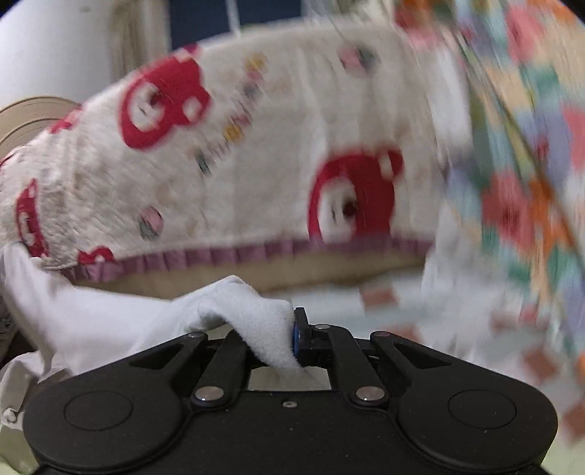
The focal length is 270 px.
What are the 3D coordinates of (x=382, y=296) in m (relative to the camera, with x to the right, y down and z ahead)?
(0.175, 0.083, 0.495)

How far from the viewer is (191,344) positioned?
0.080 metres

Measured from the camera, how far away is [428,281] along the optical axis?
47.5 cm

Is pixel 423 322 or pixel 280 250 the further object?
pixel 280 250

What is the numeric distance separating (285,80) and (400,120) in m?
0.233

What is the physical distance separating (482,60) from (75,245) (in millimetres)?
1056

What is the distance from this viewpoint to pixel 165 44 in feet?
6.231

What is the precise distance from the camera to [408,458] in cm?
3.6

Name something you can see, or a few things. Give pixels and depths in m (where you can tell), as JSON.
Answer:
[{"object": "purple frill", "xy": [219, 256], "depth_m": 0.559}, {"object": "floral quilt", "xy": [519, 164]}, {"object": "checked mat", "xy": [402, 314], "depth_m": 0.434}]

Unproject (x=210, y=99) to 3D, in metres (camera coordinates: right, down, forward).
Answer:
(-0.157, -0.299, 0.454)

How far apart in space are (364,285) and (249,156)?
1.129ft

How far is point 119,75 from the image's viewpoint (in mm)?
1836

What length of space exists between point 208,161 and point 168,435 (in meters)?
0.519

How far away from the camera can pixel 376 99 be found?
0.441 meters

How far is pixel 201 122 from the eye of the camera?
1.534 feet

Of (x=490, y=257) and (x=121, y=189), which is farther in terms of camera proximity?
(x=121, y=189)

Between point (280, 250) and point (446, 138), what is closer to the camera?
point (446, 138)

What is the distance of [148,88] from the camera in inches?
17.76
